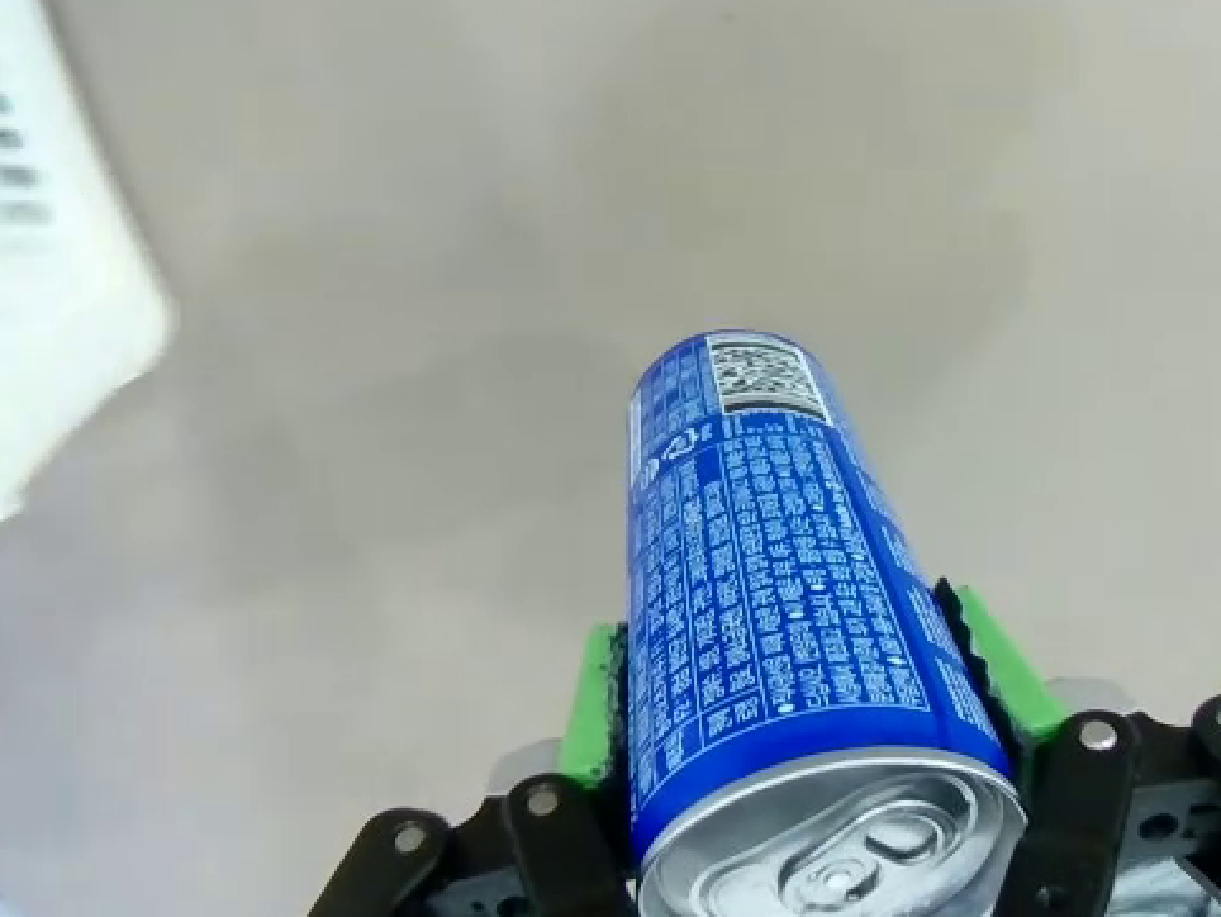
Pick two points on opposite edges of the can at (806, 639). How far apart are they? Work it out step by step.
True size: about 4.8 cm
Edges: (629, 654), (947, 628)
Size in pixels = sqrt((947 - 629)^2 + (654 - 628)^2) = 319 px
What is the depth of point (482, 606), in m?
0.302
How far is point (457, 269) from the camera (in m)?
0.247
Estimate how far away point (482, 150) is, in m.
0.233
